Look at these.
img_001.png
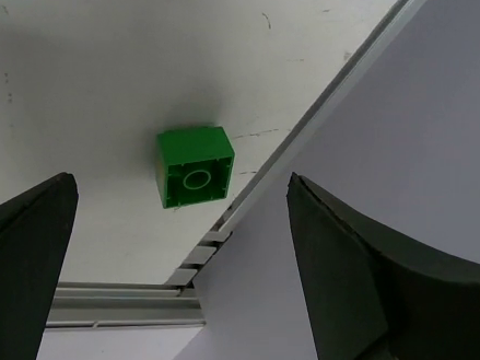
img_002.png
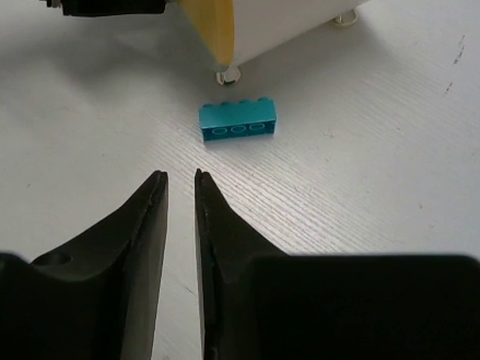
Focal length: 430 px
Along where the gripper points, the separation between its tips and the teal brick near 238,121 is one hundred fifty-two millimetres.
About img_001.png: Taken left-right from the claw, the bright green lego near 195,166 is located five millimetres to the right.
